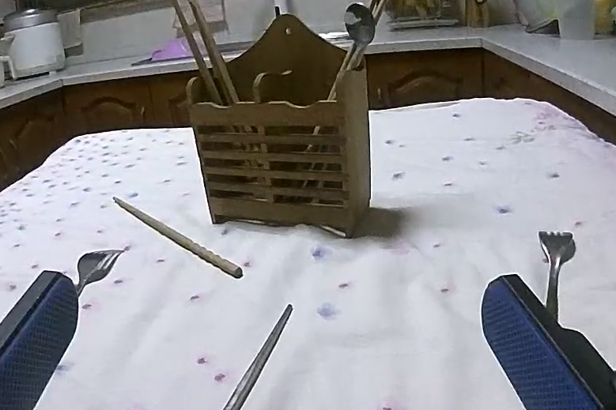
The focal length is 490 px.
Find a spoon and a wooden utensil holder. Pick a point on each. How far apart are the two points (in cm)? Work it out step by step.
Spoon: at (92, 268), depth ≈ 37.9 cm
Wooden utensil holder: at (295, 160), depth ≈ 40.9 cm
Difference in the image plane ≈ 19.2 cm
Depth difference = 40.9 - 37.9 = 3.0 cm
Total distance = √(difference in the image plane² + depth difference²) = √(19.2² + 3.0²) = 19.4 cm
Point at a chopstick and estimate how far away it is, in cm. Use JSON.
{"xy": [228, 268], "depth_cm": 36.7}
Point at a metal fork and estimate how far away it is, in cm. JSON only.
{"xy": [558, 242], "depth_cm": 32.5}
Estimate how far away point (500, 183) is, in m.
0.45
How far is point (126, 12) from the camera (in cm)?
212.4
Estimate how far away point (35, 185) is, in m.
0.62
